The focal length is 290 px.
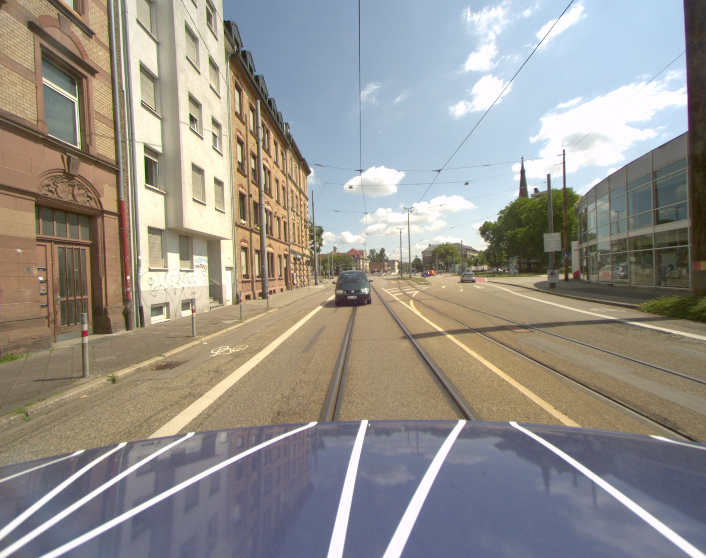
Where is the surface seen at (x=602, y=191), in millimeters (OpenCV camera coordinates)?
(17081, -5989, 18917)

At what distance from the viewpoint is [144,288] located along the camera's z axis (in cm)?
980

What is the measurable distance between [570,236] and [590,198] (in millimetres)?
47485

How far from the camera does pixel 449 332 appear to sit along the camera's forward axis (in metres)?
7.33

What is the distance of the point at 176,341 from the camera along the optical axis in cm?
797

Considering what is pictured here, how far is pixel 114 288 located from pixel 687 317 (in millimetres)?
15839

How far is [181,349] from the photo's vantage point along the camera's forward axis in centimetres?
720

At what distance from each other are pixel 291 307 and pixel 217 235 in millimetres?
5198

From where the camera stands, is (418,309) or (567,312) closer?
(567,312)

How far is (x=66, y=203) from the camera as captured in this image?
292 inches

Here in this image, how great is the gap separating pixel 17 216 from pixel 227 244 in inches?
366

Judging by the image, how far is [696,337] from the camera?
588cm

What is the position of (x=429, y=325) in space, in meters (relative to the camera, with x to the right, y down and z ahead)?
(2.28, 1.37, 8.45)

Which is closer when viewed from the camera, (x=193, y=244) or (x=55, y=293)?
(x=55, y=293)

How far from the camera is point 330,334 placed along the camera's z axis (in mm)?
8095

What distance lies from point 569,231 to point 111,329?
74.9m

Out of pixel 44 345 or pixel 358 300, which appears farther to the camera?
pixel 358 300

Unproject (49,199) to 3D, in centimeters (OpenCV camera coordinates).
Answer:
(-706, -186, 705)

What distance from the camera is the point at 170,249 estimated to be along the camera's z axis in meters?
11.1

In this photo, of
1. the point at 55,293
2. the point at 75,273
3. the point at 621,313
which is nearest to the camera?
the point at 55,293

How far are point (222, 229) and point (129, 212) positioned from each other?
4678 mm

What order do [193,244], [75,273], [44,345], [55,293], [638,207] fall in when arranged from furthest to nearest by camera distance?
[638,207] → [193,244] → [75,273] → [55,293] → [44,345]

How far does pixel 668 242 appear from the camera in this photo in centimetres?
1470
